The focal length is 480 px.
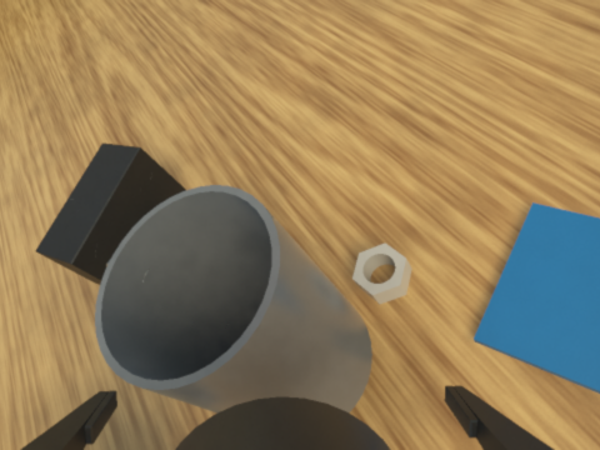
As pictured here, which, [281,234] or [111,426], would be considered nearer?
[281,234]

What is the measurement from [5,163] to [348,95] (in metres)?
0.374

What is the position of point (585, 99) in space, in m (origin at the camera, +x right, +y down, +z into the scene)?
(0.154, -0.068, 0.267)

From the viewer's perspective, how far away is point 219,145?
0.370 metres

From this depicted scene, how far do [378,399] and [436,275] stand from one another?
0.226 ft

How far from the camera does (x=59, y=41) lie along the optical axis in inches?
23.01

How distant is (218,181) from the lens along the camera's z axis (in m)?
0.351

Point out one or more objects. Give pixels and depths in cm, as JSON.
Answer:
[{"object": "box", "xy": [106, 209], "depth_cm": 30.3}, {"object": "mug", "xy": [210, 300], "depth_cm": 24.5}, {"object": "nut", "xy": [375, 261], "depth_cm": 26.3}, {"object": "tile", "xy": [593, 308], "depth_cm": 21.3}]

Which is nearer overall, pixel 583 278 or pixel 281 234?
pixel 281 234

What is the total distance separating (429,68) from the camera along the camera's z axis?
0.323 m

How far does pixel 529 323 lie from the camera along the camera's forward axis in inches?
8.67

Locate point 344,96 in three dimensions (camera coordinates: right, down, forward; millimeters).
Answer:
(31, -90, 341)

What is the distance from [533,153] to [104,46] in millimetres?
460

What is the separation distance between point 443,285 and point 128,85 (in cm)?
36.6

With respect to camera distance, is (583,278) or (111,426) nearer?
(583,278)

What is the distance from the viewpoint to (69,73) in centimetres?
53.3

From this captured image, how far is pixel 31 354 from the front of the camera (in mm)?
343

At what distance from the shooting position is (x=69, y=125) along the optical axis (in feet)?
1.566
